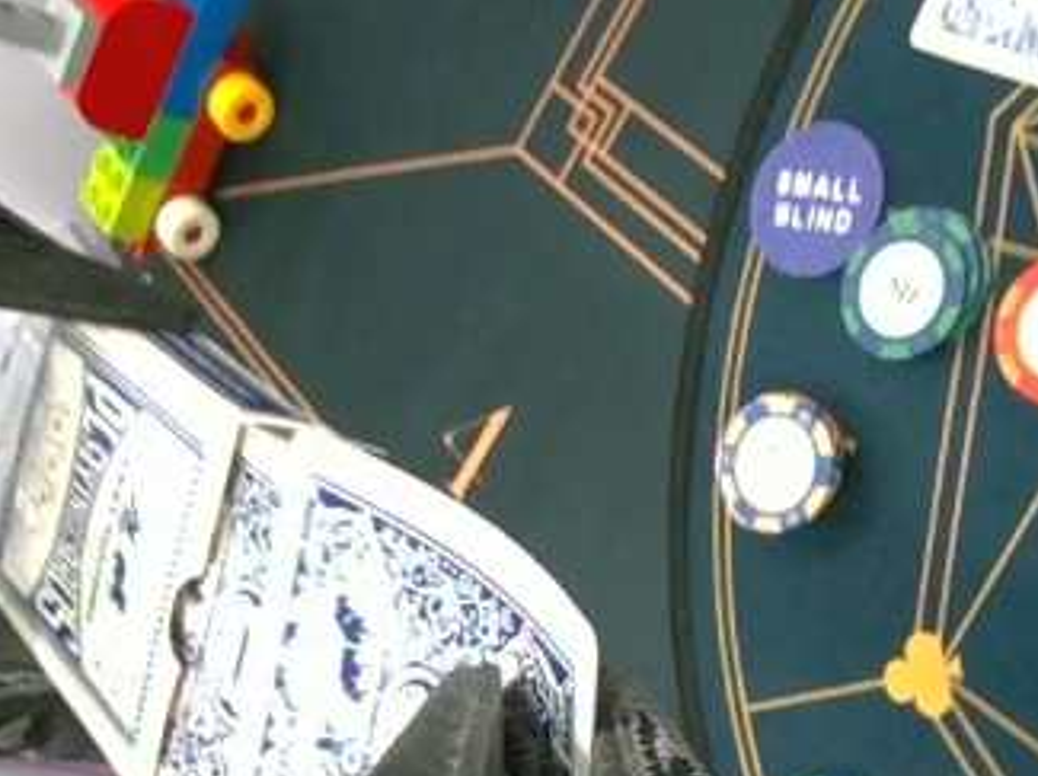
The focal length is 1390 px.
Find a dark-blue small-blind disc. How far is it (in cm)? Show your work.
Position in the image: (819, 199)
Edges: (817, 122), (817, 279)
Size in pixels = 279 − 122 = 157 px
True size ≈ 4.9 cm
Distance = focal length × true size ÷ size in pixels = 1390 × 4.9 ÷ 157 = 43.4 cm
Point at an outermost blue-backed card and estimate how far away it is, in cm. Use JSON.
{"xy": [407, 640], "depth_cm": 16.9}
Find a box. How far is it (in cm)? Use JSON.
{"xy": [84, 512], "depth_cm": 24.1}
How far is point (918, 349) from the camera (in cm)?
39.8
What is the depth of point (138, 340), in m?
0.238
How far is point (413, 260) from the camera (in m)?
0.567
